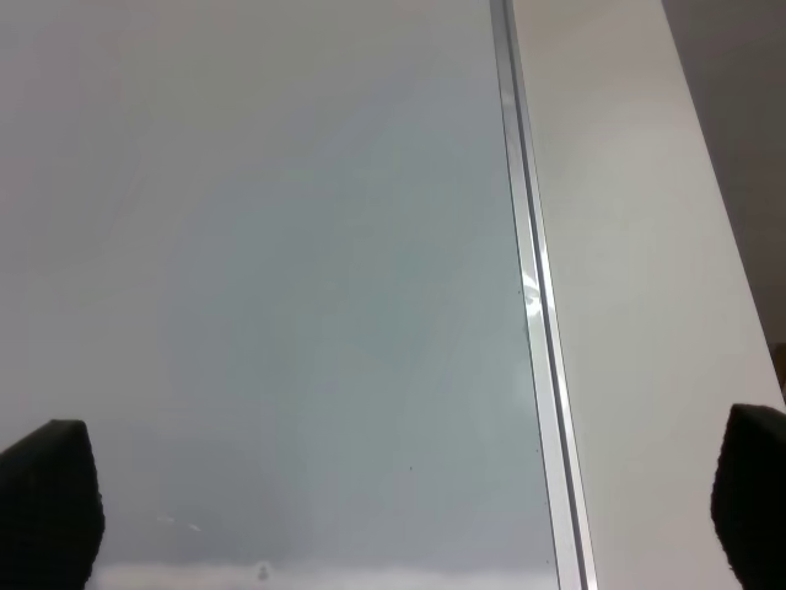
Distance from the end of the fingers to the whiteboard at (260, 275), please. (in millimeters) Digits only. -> 325
